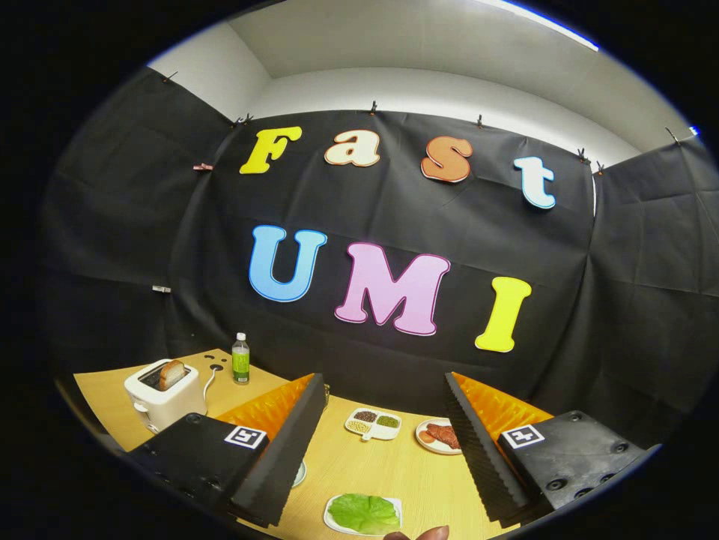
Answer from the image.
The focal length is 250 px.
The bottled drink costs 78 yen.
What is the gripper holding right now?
The gripper isn't holding anything; its jaws are open and empty.
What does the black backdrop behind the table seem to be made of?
It seems to be made of fabric.
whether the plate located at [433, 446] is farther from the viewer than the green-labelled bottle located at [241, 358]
No.
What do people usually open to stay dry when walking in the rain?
An umbrella
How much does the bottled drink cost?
78 yen
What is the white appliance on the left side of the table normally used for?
Toasting bread
